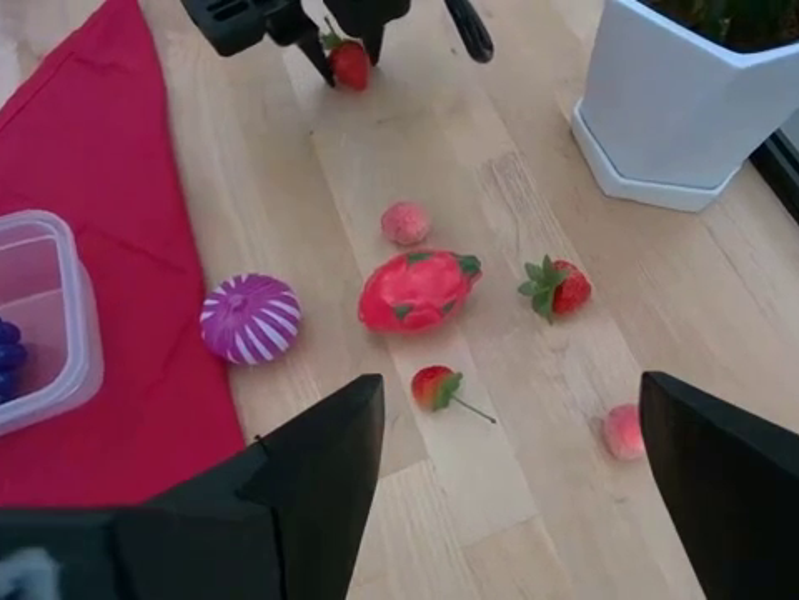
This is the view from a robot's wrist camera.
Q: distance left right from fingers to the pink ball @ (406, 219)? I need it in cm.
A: Centering the tool tip on the pink ball @ (406, 219) calls for a sideways translation of 4.5 centimetres to the left.
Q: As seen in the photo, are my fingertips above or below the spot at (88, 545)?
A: The fingertips appear above the spot at (88, 545) in the photo.
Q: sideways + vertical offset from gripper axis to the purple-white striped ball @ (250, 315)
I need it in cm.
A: To center the purple-white striped ball @ (250, 315) on the tool axis, the gripper moves 12.7 centimetres to the left and 5.6 centimetres down.
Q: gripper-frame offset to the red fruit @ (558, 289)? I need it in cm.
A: Measured from the fingertips in the tool frame, the red fruit @ (558, 289) lies 5.0 centimetres to the right, 5.1 centimetres down and 21.4 centimetres forward.
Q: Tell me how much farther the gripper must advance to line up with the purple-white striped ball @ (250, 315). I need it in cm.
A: Only counting the approach direction, the purple-white striped ball @ (250, 315) is forward of the fingertip plane by 18.2 centimetres.
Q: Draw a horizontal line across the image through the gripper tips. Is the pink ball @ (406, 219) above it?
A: Yes.
